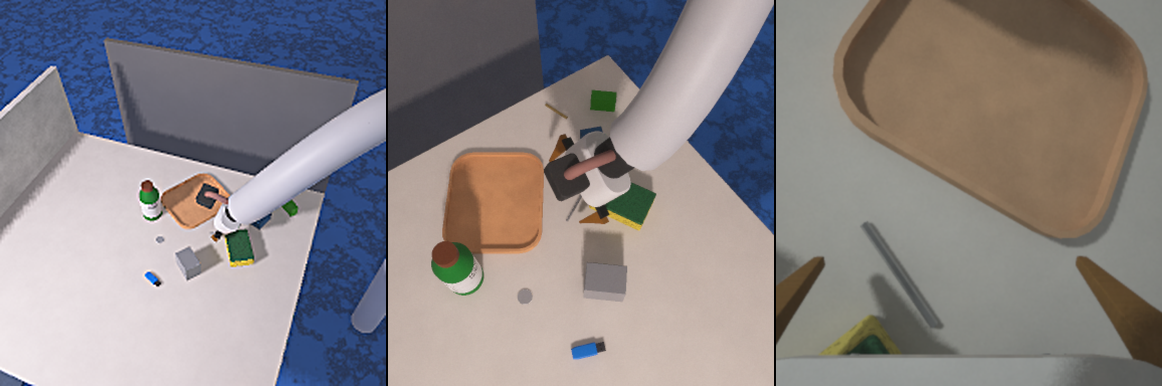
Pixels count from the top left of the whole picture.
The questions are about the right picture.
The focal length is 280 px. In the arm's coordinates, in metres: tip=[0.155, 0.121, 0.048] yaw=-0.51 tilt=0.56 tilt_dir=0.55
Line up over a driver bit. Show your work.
Driver bit: at (898, 274)
Going straight down, the gripper lands at: (931, 251)
Gap right in the image ≈ -0.017 m
Gap up in the image ≈ -0.009 m
Image right, in the arm's axes = (cos(yaw), sin(yaw)) = (cos(-0.51), sin(-0.51)) = (0.873, -0.488)
Image up, in the arm's axes = (-sin(yaw), cos(yaw)) = (0.488, 0.873)
Move = gap right · image right + gap up · image up = -0.017 · (0.873, -0.488) + (-0.009) · (0.488, 0.873) = (-0.019, 0.000) m
Goal = tip + move = (0.155, 0.121) + (-0.019, 0.000) = (0.136, 0.121) m
Length of the move = √((-0.019)² + 0.000²) = 0.019 m
Lined up to begin with (within 0.02 m)? 0.019 < 0.02, so yes
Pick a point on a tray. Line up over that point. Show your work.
Tray: at (995, 76)
Going straight down, the gripper lands at: (931, 251)
Gap right in the image ≈ 0.036 m
Gap up in the image ≈ 0.098 m
Image right, in the arm's axes = (cos(yaw), sin(yaw)) = (cos(-0.51), sin(-0.51)) = (0.873, -0.488)
Image up, in the arm's axes = (-sin(yaw), cos(yaw)) = (0.488, 0.873)
Move = gap right · image right + gap up · image up = 0.036 · (0.873, -0.488) + 0.098 · (0.488, 0.873) = (0.079, 0.068) m
Goal = tip + move = (0.155, 0.121) + (0.079, 0.068) = (0.234, 0.189) m
Length of the move = √(0.079² + 0.068²) = 0.104 m
Lined up to begin with (within 0.02 m)? 0.104 ≥ 0.02, so no
